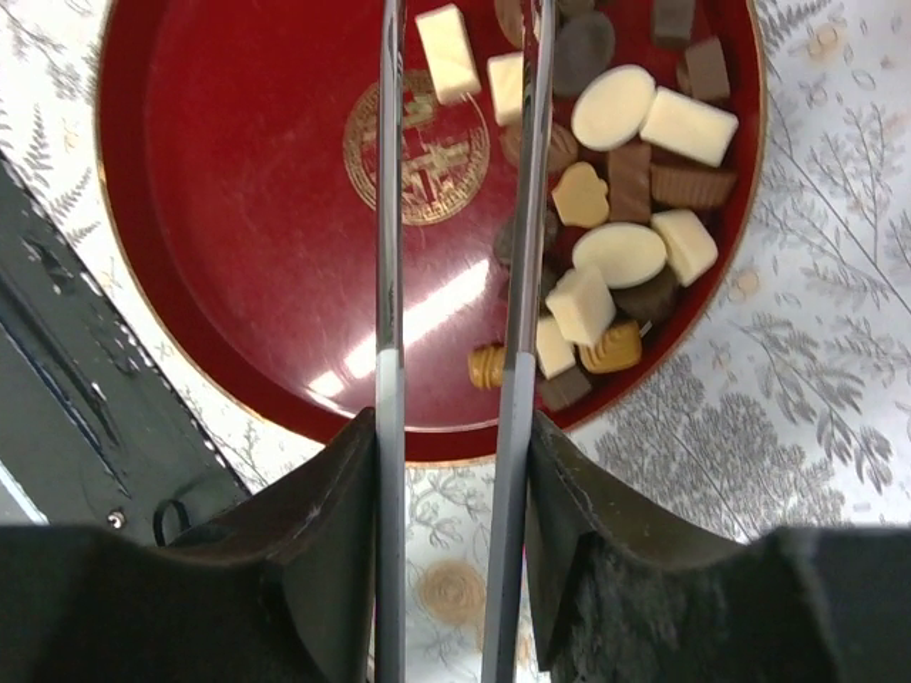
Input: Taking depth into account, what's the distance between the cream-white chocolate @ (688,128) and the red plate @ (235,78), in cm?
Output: 21.4 cm
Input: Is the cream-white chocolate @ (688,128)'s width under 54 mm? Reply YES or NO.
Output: YES
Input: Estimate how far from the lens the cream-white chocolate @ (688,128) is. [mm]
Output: 261 mm
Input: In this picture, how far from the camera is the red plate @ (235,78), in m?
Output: 0.300 m
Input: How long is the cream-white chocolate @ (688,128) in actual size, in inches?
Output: 1.5 in
